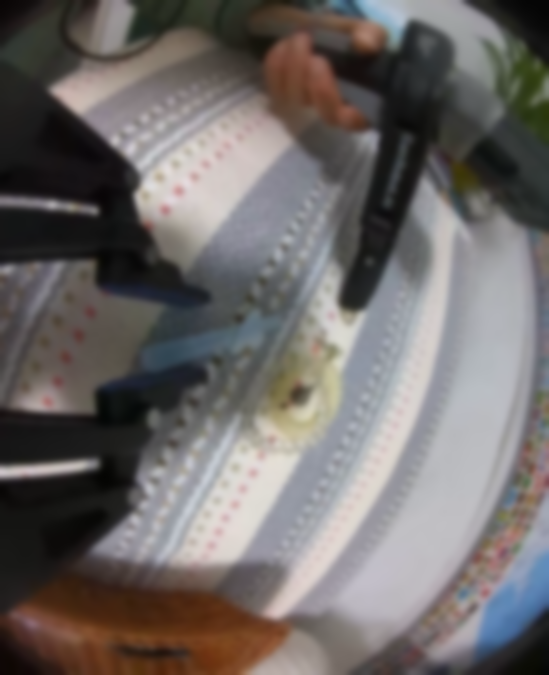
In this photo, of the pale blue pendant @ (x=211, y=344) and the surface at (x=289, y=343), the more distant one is the surface at (x=289, y=343).
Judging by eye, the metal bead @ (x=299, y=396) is 0.149 metres from the camera.
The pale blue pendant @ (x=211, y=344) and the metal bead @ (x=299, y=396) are 0.060 metres apart.
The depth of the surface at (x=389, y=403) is 0.208 metres.
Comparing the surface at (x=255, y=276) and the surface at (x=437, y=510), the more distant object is the surface at (x=437, y=510).
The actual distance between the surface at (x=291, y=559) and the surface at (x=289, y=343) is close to 0.192 metres.
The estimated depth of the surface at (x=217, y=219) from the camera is 0.131 metres.
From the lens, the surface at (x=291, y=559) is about 0.165 metres away.
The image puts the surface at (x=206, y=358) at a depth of 0.131 metres.
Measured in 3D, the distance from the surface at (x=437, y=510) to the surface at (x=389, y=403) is 0.156 metres.
